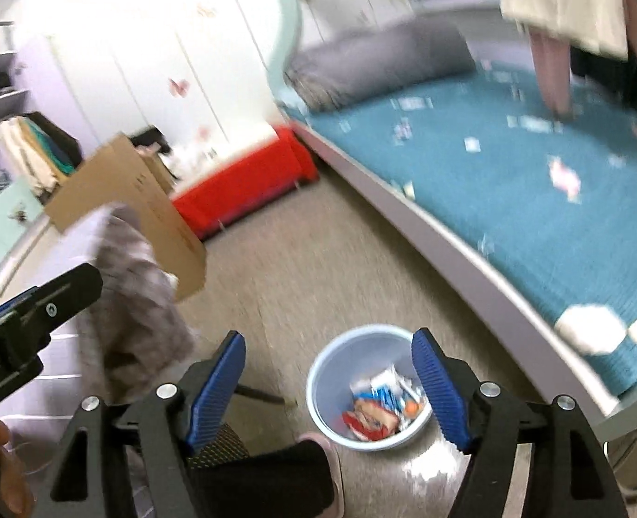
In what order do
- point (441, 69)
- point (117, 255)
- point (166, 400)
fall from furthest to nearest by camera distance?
point (441, 69), point (117, 255), point (166, 400)

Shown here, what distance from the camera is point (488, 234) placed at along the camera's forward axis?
0.40 metres

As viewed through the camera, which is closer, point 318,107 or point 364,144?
point 364,144

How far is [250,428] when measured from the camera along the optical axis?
29.64 inches

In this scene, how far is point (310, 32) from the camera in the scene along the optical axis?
4.486ft

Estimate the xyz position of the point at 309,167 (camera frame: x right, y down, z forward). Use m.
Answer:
(-0.052, -0.514, 1.561)

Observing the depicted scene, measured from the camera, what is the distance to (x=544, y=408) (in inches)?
2.36

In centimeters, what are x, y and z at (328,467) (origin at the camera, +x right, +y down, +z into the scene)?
(1.8, 48.8, 53.9)

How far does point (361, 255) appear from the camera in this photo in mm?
1105

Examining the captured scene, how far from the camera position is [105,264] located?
279 millimetres

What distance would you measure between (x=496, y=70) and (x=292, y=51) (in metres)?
1.18

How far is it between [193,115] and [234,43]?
0.52m

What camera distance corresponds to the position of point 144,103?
1.32m

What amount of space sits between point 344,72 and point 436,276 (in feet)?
2.94

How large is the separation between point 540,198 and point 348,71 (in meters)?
0.96

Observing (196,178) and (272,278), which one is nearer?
(272,278)

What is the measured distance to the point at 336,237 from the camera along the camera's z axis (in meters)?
1.23

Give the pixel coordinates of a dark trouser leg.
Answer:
(272, 479)
